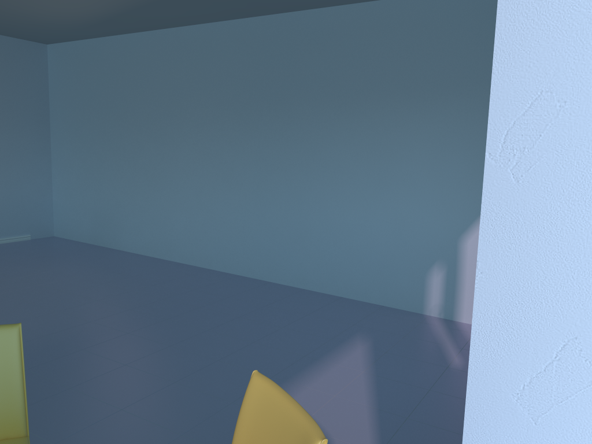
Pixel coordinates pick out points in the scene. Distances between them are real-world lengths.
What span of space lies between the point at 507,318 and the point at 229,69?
4.78 metres

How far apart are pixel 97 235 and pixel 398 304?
401 centimetres

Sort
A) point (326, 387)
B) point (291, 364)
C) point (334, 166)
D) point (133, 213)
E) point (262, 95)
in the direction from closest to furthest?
point (326, 387) < point (291, 364) < point (334, 166) < point (262, 95) < point (133, 213)

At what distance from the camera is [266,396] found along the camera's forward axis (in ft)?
3.93

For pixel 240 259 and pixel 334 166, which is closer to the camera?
pixel 334 166

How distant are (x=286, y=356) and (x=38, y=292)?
7.95 ft

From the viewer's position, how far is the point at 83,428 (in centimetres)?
227

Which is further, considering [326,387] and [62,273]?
[62,273]

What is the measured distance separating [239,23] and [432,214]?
2681mm

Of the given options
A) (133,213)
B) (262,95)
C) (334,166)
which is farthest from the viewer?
(133,213)

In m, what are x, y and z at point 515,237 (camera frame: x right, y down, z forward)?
(0.27, 0.02, 0.63)

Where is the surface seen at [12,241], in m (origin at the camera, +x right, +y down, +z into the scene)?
(-3.56, 0.25, 6.44)

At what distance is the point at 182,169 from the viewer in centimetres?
541

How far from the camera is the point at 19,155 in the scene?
6.43m

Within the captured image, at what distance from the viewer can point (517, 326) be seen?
0.64m

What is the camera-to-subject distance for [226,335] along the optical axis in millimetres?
3458

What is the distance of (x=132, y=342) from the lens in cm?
328

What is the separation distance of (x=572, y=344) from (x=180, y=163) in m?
5.12

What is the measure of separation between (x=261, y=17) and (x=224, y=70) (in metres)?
0.62

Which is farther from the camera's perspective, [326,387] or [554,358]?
[326,387]

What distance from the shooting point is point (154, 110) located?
18.3ft

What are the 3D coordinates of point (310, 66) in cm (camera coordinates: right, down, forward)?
(13, -138, 457)

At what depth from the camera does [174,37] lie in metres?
5.44
